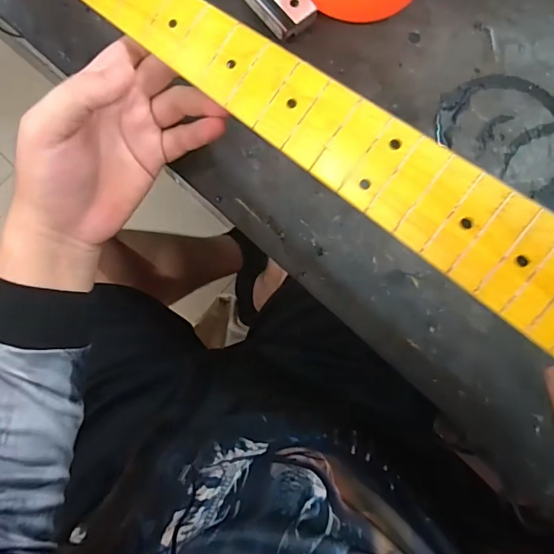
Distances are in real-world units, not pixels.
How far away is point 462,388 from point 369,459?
109 millimetres

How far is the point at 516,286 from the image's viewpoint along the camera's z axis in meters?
0.221

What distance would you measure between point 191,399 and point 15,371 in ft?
0.739

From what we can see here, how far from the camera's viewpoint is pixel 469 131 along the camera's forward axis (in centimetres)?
36.5

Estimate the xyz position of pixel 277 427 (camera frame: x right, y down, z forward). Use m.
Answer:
(0.000, 0.131, 0.436)

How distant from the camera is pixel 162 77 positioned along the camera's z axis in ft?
0.990

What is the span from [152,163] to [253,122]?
105mm

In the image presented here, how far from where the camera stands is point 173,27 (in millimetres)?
266

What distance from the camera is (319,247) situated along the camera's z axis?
36.1 cm

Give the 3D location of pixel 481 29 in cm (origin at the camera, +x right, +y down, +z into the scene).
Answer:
(18.3, -22.3, 36.9)

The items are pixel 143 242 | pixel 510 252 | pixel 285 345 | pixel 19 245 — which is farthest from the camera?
pixel 143 242

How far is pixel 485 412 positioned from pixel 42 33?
0.476 meters

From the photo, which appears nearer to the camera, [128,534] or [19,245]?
[19,245]

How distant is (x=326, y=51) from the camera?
1.194 ft

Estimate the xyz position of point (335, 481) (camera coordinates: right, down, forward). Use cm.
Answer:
(4.4, 15.0, 37.3)

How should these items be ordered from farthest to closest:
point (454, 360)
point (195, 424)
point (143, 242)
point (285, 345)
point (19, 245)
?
1. point (143, 242)
2. point (285, 345)
3. point (195, 424)
4. point (454, 360)
5. point (19, 245)

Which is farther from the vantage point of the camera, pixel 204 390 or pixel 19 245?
pixel 204 390

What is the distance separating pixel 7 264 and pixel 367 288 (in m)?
0.260

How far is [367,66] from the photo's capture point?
364 mm

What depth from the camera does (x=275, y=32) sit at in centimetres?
35.9

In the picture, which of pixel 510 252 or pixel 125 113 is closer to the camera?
pixel 510 252

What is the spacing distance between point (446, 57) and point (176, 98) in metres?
0.240

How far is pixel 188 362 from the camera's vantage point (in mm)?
547
